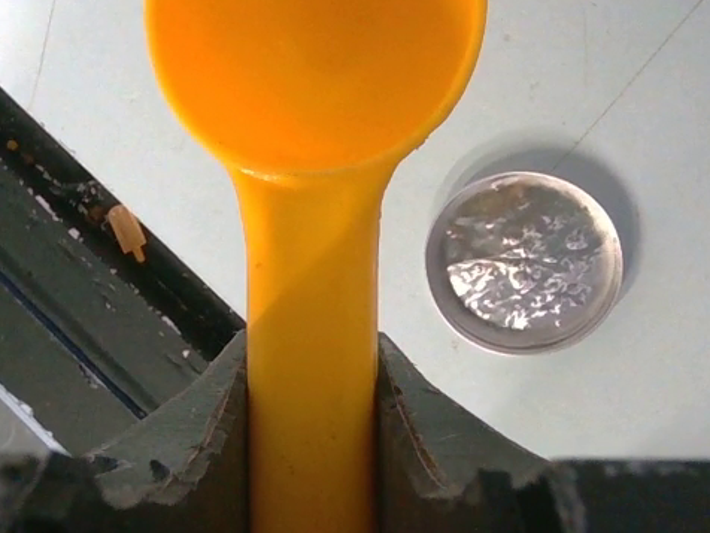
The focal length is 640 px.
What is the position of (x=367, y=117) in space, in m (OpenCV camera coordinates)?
(0.002, -0.023, 0.101)

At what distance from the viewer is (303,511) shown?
0.342 ft

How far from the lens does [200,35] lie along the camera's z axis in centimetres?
10.0

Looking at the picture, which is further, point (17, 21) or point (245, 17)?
point (17, 21)

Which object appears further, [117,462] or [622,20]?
[622,20]

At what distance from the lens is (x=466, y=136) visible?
30.3cm

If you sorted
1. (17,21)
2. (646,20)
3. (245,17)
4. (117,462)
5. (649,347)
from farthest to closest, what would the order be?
(17,21), (649,347), (646,20), (245,17), (117,462)

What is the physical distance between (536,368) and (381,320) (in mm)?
79

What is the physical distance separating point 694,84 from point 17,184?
1.161 ft

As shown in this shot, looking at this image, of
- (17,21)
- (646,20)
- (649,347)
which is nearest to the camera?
(646,20)

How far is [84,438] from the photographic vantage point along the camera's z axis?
0.385 meters

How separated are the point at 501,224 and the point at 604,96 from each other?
0.070 metres

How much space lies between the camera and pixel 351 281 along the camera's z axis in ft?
0.346

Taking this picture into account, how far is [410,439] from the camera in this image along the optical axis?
85 millimetres

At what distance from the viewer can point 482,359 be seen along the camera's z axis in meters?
0.322

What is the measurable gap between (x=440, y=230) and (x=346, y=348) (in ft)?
0.699

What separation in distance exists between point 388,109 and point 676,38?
228 millimetres

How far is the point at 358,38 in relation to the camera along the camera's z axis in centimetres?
10.0

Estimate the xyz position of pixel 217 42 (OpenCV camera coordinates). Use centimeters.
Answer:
(-2.2, -3.5, 10.0)

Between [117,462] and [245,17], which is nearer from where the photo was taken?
[117,462]

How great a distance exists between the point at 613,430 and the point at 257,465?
25.4 cm

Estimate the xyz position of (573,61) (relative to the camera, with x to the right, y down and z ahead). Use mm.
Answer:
(95, -89, 287)

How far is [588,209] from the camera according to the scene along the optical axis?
0.960 feet
